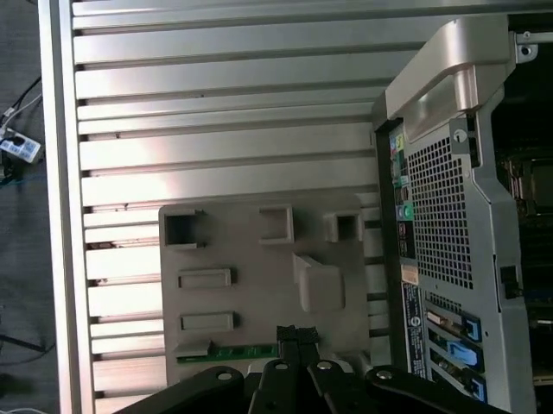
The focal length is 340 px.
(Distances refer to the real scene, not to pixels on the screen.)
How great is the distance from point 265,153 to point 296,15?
6.37 inches

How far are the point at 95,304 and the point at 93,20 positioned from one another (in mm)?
313

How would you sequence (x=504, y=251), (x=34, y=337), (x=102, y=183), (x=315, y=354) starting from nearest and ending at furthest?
1. (x=315, y=354)
2. (x=504, y=251)
3. (x=102, y=183)
4. (x=34, y=337)

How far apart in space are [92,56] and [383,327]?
0.438m

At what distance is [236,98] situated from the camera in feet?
1.239

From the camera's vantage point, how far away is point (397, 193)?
35.1cm

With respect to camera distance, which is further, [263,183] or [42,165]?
[42,165]

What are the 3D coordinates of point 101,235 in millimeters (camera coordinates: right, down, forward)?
(-188, 25, 369)

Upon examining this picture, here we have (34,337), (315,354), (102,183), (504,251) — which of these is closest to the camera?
(315,354)

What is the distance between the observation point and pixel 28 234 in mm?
1173

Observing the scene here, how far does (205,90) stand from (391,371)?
343 mm

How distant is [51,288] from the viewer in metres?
1.170

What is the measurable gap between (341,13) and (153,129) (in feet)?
0.817

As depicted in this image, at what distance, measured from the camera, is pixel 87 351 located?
363mm

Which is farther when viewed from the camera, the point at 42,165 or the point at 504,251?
the point at 42,165

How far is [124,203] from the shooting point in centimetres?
37.2

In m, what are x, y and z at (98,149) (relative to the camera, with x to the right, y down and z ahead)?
(-0.193, -0.068, 0.372)

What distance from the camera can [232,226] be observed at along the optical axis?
36.6cm

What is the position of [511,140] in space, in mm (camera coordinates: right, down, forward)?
(254, -78, 364)

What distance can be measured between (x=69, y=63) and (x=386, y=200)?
376 mm

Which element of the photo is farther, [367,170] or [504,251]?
[367,170]

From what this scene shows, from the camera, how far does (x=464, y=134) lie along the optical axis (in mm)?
226

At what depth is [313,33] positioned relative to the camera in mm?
382
